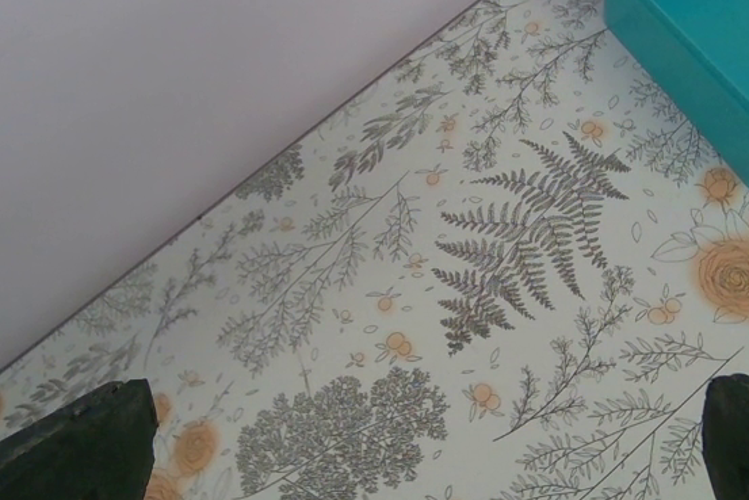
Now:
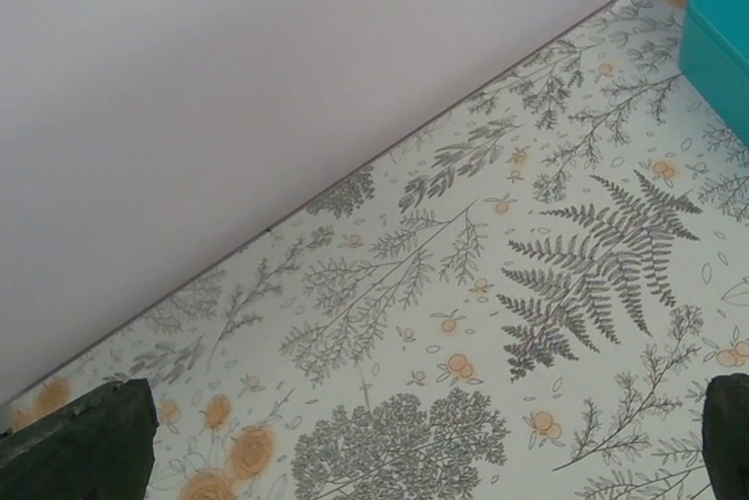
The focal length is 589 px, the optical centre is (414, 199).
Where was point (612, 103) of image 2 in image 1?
[540, 63]
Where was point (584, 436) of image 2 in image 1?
[522, 405]
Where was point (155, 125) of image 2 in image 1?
[54, 121]
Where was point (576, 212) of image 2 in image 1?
[507, 178]
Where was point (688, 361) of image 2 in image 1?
[621, 321]
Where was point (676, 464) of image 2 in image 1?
[611, 424]
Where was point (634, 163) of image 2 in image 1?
[563, 124]
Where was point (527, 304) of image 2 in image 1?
[462, 276]
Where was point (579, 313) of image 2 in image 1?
[513, 282]
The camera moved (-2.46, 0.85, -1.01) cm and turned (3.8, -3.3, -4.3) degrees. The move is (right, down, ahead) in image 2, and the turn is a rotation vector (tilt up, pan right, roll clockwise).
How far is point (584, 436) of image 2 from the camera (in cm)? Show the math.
In image 1: (522, 405)
Lens distortion: small
Corrected for the turn = (522, 405) rotated by (-3.8, 3.3, 4.3) degrees = (543, 462)
Parallax in x = 543 − 584 = -41 px
Pixels from centre = 543 − 414 = 129 px
Depth = (focal length × move right − pixels from centre × move ahead) ÷ parallax = (589 × (-2.46) − 129 × (-1.01)) ÷ (-41) = (-1448.94 − (-130.29)) ÷ (-41) = -1318.65 ÷ (-41) = 32.2 cm
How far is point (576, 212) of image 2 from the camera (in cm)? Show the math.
In image 1: (507, 178)
Lens distortion: small
Corrected for the turn = (507, 178) rotated by (-3.8, 3.3, 4.3) degrees = (542, 225)
Parallax in x = 542 − 576 = -34 px
Pixels from centre = 542 − 414 = 128 px
Depth = (focal length × move right − pixels from centre × move ahead) ÷ parallax = (589 × (-2.46) − 128 × (-1.01)) ÷ (-34) = (-1448.94 − (-129.28)) ÷ (-34) = -1319.66 ÷ (-34) = 38.8 cm
